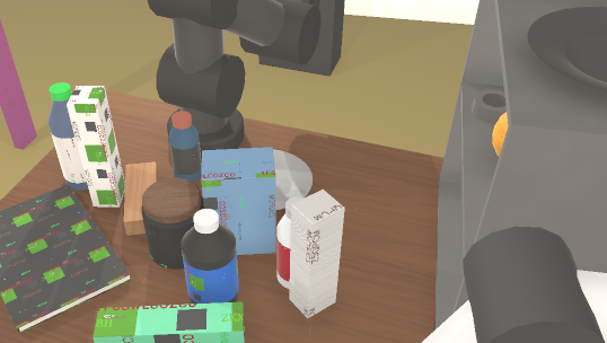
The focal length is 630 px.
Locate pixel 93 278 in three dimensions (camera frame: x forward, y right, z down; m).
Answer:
(0.827, -0.285, 0.144)

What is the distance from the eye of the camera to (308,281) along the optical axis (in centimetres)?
75.7

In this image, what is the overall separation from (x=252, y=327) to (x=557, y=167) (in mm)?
433

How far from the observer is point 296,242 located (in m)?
0.743

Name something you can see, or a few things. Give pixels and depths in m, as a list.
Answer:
- box (169, 327): 0.741 m
- block (133, 194): 0.935 m
- book (47, 256): 0.854 m

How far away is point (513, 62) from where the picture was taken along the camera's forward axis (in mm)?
571

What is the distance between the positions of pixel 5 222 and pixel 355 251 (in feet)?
1.706

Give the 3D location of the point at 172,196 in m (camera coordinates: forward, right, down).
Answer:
(0.820, -0.174, 0.034)

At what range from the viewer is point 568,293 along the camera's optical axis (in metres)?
0.392

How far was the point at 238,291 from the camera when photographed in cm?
82.3

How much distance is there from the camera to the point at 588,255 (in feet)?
1.858

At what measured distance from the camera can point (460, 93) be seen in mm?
903

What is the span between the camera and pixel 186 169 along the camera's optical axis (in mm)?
987
